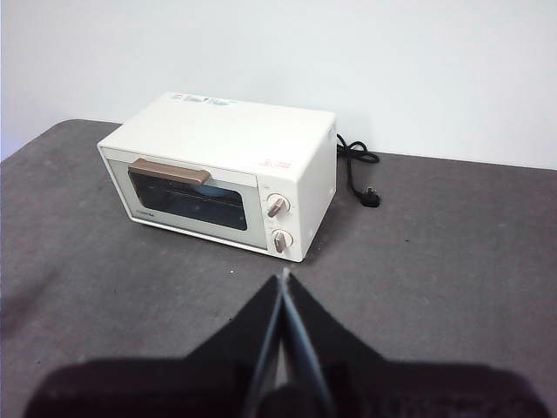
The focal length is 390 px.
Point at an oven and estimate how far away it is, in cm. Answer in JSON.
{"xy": [221, 173], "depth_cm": 59.4}
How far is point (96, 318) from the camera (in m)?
0.633
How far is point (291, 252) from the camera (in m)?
0.653
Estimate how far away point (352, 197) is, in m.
0.825
